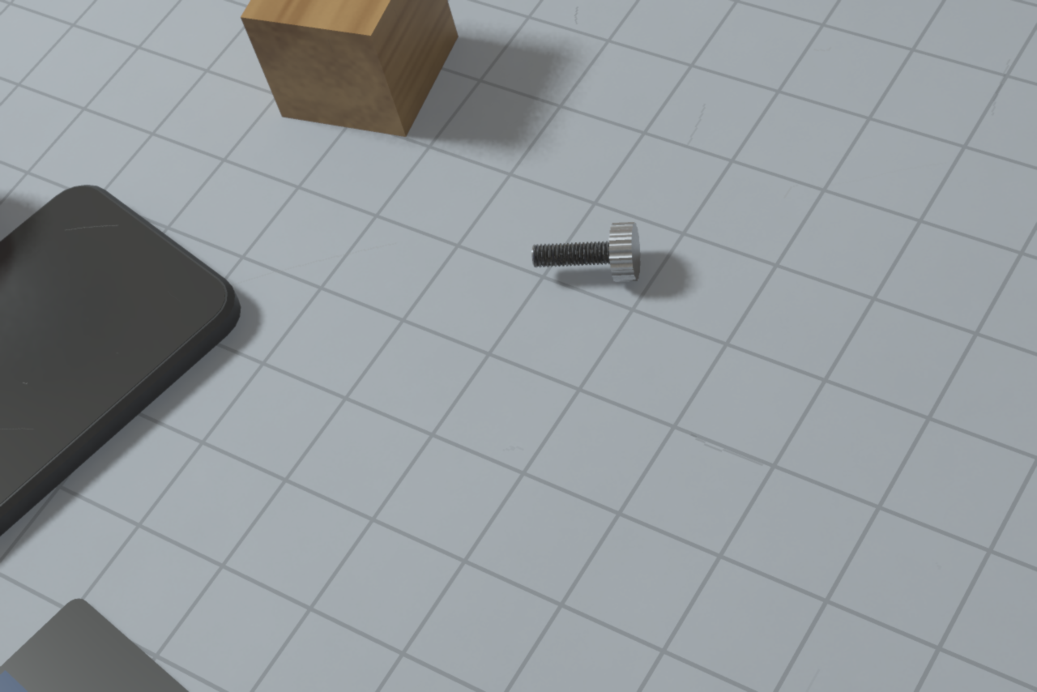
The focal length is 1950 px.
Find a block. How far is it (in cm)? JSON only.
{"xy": [352, 58], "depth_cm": 50.1}
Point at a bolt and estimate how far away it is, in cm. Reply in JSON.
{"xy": [596, 253], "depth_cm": 47.3}
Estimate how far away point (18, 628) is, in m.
0.451
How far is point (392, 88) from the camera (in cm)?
50.8
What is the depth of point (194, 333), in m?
0.483
